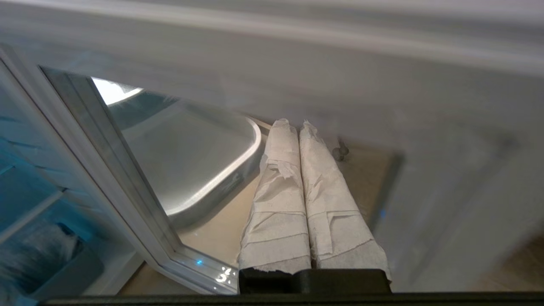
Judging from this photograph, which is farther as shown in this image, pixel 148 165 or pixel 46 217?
pixel 148 165

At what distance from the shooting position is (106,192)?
312 millimetres

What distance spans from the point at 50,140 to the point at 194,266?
277 millimetres

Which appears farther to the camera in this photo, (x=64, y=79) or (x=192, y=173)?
(x=192, y=173)

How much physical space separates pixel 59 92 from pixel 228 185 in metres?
0.409

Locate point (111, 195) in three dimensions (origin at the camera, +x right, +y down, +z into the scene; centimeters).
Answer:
(-18.7, 4.6, 31.9)

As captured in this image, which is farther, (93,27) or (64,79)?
(64,79)

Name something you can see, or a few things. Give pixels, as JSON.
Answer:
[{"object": "pale grey-blue framed glass door", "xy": [128, 179]}]

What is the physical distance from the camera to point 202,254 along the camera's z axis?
1.485 feet

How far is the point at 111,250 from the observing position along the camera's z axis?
0.458 meters

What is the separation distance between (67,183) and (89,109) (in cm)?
16.6

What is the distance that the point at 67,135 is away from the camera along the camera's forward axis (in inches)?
9.42

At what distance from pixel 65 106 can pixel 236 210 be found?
411mm

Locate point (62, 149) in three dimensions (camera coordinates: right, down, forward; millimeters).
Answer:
(-192, -6, 251)

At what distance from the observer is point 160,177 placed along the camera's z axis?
65.0 cm

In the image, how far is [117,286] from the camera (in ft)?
1.486

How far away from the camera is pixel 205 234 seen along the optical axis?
21.46 inches

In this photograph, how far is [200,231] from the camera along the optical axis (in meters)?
0.551
